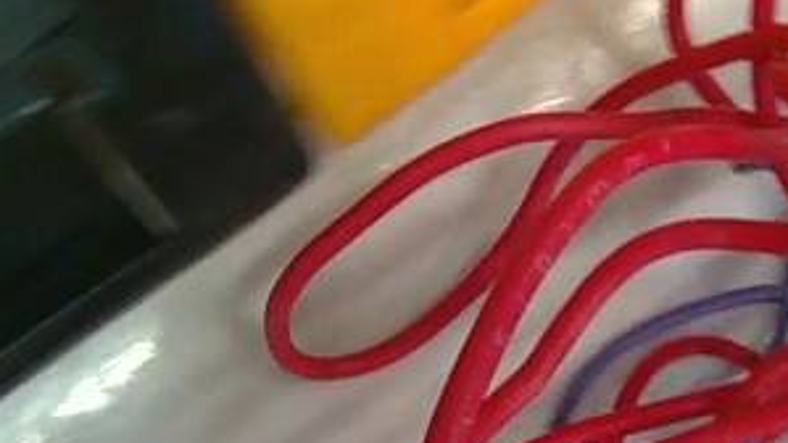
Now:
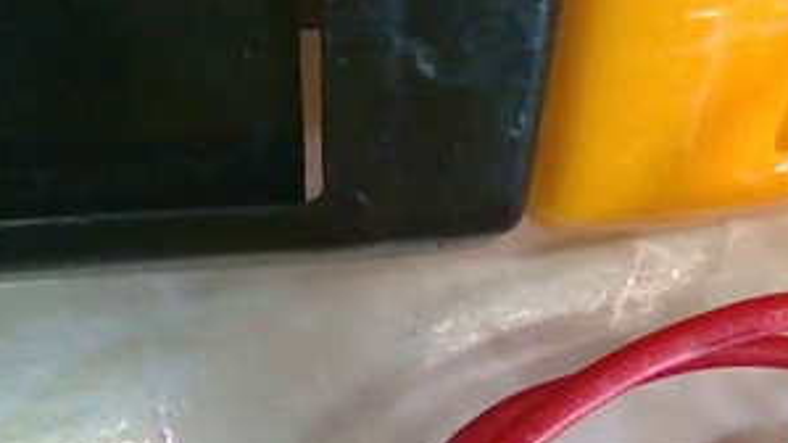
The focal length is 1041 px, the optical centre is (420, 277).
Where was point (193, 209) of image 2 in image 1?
moved
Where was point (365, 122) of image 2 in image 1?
moved
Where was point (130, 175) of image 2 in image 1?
moved
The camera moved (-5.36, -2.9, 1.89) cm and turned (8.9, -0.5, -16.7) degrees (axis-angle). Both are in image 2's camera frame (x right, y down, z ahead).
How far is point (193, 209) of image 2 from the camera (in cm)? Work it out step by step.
Match in image 1: it moved, so can't triangulate
Depth by eye: about 7.0 cm
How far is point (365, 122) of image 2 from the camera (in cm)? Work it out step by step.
Match in image 1: it moved, so can't triangulate
Depth by eye: about 6.6 cm
